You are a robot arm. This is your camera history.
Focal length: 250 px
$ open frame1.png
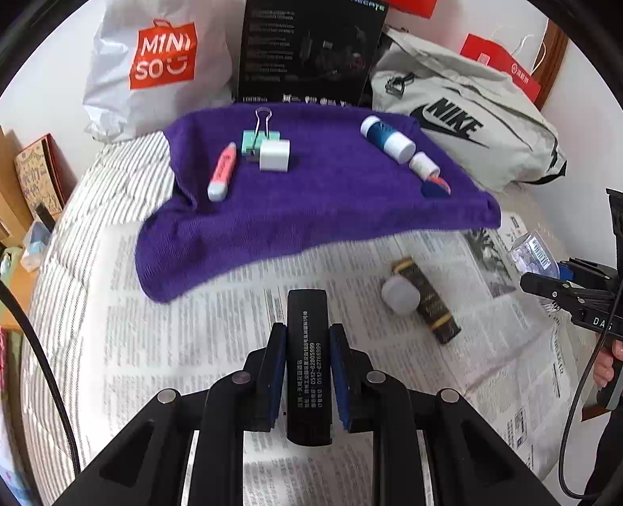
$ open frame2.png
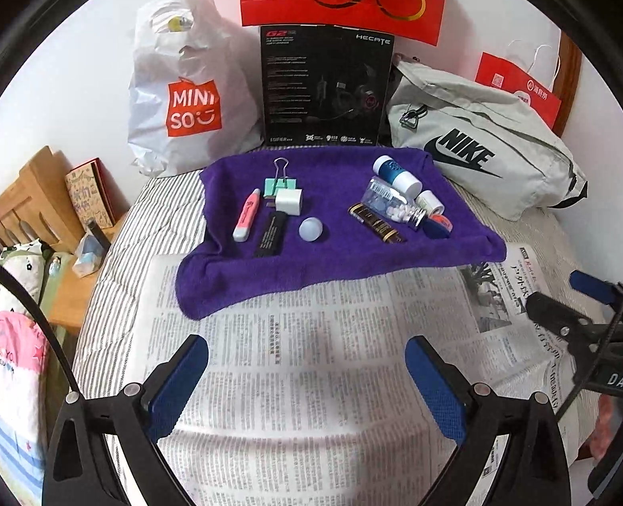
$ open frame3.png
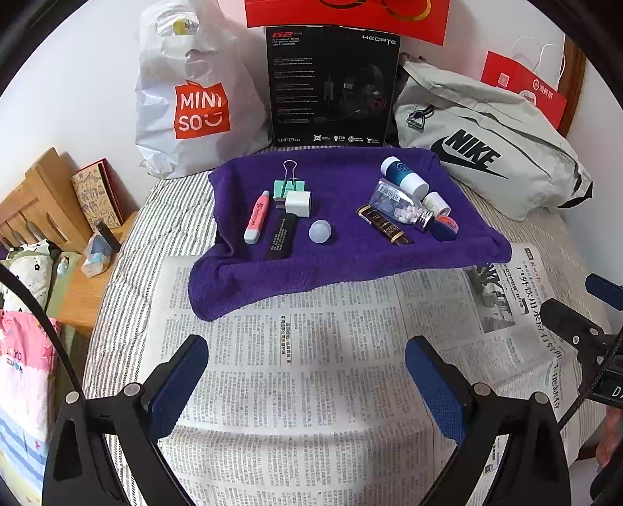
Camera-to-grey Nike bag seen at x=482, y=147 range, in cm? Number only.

30.2

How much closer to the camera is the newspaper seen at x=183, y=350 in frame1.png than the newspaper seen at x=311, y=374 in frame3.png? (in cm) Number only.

6.3

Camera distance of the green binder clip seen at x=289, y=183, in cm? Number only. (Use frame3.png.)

32.2

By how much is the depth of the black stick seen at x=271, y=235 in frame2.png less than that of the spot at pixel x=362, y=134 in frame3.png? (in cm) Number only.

14.9

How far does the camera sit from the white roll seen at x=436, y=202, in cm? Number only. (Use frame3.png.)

29.5

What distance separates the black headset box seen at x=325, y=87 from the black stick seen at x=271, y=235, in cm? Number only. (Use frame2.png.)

27.6

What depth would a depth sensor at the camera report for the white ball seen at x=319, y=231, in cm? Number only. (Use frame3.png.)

26.7

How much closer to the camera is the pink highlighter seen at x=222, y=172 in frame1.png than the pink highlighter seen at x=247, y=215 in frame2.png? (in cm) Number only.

7.2

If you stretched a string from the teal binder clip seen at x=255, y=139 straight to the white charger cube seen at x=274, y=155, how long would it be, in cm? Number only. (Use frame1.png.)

4.8

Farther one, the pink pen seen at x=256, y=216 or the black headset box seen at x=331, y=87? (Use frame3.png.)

black headset box

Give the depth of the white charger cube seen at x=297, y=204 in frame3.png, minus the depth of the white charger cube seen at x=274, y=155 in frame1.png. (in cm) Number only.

6.5

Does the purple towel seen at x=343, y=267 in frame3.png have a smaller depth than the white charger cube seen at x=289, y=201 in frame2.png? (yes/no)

yes

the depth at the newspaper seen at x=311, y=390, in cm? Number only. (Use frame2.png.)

17.9

